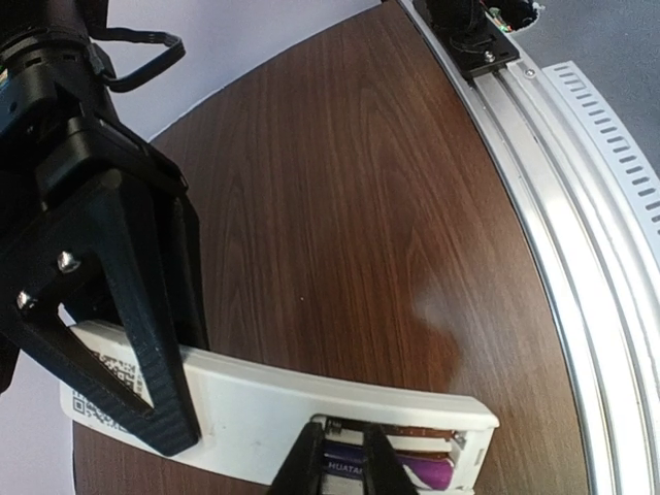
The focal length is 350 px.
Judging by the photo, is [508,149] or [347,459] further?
[508,149]

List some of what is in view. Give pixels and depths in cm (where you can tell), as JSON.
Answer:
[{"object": "white remote control", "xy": [259, 396], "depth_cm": 9.1}, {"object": "table", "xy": [361, 186], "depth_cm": 32.3}, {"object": "bluish-purple battery", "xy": [418, 471]}, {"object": "aluminium rail", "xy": [578, 206], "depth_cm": 22.3}, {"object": "orange-red battery", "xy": [413, 434], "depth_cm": 9.7}]

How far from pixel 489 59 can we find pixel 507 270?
223mm

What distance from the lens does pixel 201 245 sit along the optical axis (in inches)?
15.87

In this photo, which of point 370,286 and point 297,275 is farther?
point 297,275

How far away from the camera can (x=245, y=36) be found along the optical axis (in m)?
0.50

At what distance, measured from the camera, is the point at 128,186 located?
74 mm

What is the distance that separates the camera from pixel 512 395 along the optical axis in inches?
8.04

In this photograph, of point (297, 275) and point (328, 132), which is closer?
point (297, 275)

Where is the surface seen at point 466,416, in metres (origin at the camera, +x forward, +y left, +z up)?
(0.095, -0.040, -0.049)

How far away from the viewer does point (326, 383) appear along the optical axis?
0.10 meters

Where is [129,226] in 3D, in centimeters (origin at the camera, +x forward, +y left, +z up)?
(7.3, 5.0, 0.8)

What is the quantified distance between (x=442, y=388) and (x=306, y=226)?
0.638 ft

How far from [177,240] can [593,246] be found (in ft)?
0.86

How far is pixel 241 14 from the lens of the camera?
1.515ft

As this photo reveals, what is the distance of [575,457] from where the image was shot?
16.7 centimetres

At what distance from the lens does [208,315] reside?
1.168ft

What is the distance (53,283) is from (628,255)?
31.2cm
